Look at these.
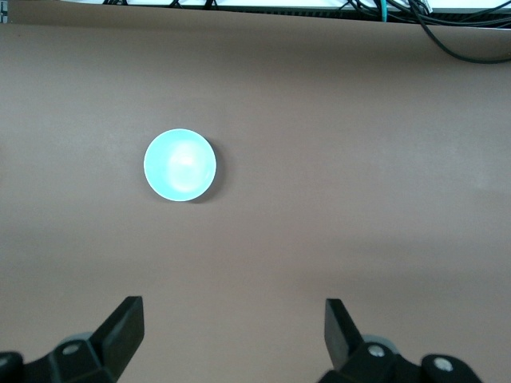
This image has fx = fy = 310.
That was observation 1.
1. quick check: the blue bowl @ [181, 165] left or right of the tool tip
It's left for the blue bowl @ [181, 165].
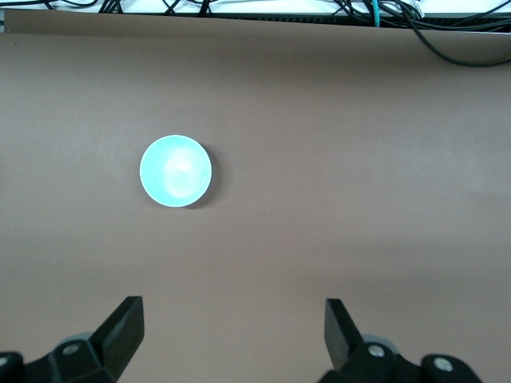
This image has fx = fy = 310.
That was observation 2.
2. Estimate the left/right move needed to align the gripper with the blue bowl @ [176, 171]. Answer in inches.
5.2 in left.
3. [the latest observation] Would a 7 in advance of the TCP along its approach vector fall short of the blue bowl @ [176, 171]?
yes
